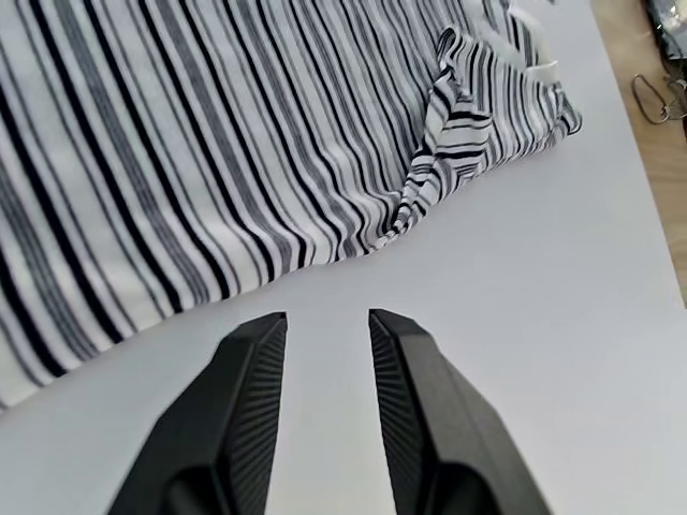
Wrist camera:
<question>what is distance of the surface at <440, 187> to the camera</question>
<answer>183 millimeters</answer>
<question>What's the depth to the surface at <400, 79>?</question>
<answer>188 millimeters</answer>
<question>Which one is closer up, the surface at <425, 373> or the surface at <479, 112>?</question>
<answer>The surface at <425, 373></answer>
